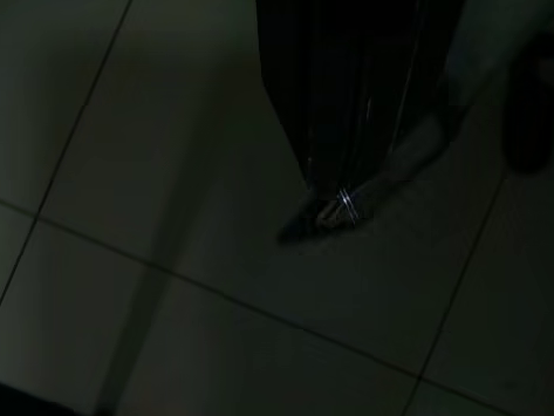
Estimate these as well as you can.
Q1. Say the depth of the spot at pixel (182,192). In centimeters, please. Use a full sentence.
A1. The scene depth at the spot at pixel (182,192) is 68.1 centimeters.

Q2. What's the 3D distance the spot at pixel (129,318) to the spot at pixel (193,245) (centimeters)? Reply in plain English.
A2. Straight-line distance, the spot at pixel (129,318) to the spot at pixel (193,245): 14.1 centimeters.

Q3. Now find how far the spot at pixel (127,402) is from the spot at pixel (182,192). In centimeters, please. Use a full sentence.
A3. A string stretched from the spot at pixel (182,192) to the spot at pixel (127,402) would measure 31.7 centimeters.

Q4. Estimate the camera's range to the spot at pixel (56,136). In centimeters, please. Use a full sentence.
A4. From the viewpoint of this photo, the spot at pixel (56,136) is 69.0 centimeters away.

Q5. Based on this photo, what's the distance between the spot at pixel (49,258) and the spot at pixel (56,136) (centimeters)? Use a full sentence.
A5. The straight-line distance between the spot at pixel (49,258) and the spot at pixel (56,136) is 17.5 centimeters.

